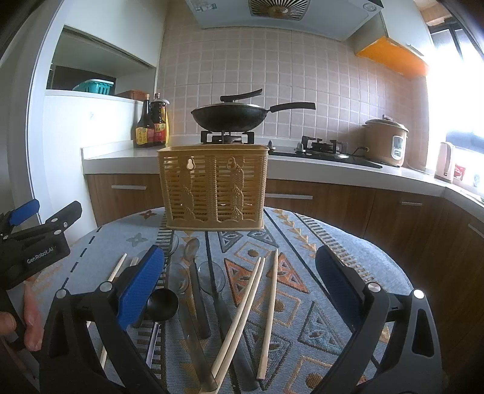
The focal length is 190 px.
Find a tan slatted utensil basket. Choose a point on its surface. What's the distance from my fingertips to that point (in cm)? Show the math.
Where the fingertips would meet: pixel (243, 249), depth ≈ 12.9 cm
Tan slatted utensil basket: pixel (212, 186), depth ≈ 29.9 cm
Forward = object depth − fingertip depth = 29.9 − 12.9 = 17.0 cm
Right of the fingertips ≈ -4.8 cm
Down from the fingertips ≈ -5.4 cm
Straight-line distance = √(forward² + right² + down²) = √(17.0² + (-4.8)² + (-5.4)²) = 18.5 cm
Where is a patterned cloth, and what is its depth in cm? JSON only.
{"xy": [310, 335], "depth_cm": 14.0}
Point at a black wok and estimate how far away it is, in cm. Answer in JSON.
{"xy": [230, 116], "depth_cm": 60.7}
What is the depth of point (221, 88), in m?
0.910
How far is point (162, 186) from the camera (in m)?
0.300
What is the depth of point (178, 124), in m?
0.988
